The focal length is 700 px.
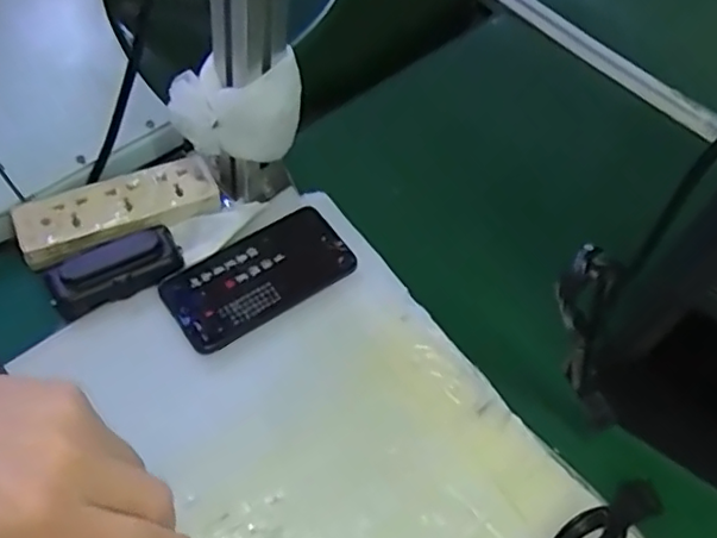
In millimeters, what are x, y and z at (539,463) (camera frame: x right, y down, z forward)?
(134, 144, 530)

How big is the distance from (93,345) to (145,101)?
0.732 ft

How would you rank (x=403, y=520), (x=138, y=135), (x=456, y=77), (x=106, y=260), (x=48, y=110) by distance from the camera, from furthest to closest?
(x=456, y=77)
(x=48, y=110)
(x=138, y=135)
(x=106, y=260)
(x=403, y=520)

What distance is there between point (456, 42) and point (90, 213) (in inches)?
19.03

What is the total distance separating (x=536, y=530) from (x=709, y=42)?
3.110 ft

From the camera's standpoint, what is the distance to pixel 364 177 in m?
0.93

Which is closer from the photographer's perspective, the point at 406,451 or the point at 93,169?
the point at 406,451

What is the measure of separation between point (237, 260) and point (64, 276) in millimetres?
139

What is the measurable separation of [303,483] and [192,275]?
7.48 inches

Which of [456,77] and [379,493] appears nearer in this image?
[379,493]

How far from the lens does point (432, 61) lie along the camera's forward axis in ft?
2.76

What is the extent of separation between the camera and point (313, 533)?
0.48 metres

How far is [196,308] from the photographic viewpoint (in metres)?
0.55

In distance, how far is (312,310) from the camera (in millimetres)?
569

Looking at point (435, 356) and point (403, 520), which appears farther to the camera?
point (435, 356)

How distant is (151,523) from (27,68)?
58.8 centimetres

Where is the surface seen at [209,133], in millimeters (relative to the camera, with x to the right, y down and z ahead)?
(-115, -104, 534)

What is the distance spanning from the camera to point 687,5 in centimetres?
112.4

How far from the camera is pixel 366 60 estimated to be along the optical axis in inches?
31.78

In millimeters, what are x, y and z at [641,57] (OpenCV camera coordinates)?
(469, -351, 1196)

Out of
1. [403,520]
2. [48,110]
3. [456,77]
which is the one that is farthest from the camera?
[456,77]

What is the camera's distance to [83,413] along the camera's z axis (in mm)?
278

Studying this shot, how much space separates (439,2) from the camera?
0.85 meters
